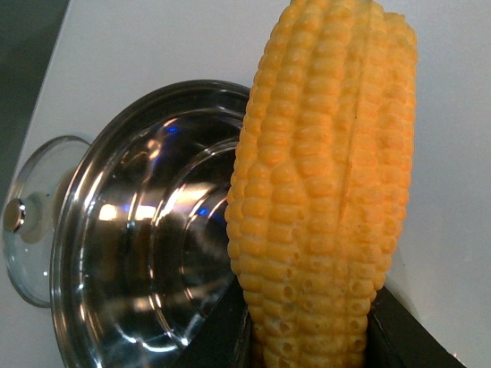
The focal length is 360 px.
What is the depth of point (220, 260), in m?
0.346
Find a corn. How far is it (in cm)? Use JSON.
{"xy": [321, 192], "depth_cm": 7.0}
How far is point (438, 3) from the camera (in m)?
0.312
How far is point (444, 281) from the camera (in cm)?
27.7
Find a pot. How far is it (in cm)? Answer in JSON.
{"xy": [84, 345], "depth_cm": 27.7}
